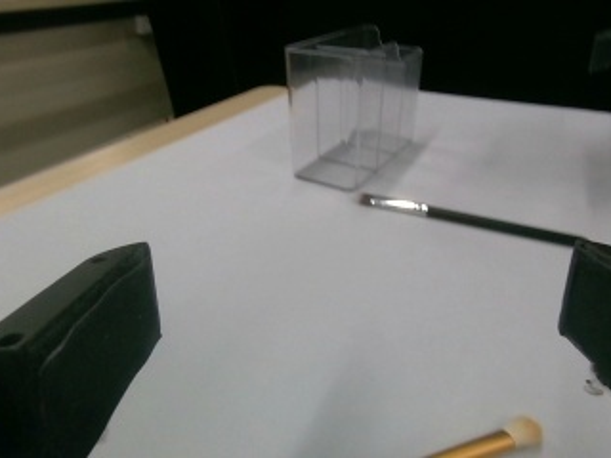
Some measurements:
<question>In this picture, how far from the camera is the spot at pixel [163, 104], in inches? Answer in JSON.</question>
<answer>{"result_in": 69.3}</answer>
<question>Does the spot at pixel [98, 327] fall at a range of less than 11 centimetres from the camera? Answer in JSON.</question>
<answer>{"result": true}</answer>
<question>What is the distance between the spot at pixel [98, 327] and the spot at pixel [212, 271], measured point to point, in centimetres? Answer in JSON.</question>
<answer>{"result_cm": 17.9}</answer>
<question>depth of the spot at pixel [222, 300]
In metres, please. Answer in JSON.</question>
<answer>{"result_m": 0.227}</answer>
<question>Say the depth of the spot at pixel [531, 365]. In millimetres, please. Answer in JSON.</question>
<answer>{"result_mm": 184}</answer>
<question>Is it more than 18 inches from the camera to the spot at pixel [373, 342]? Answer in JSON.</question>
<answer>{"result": false}</answer>
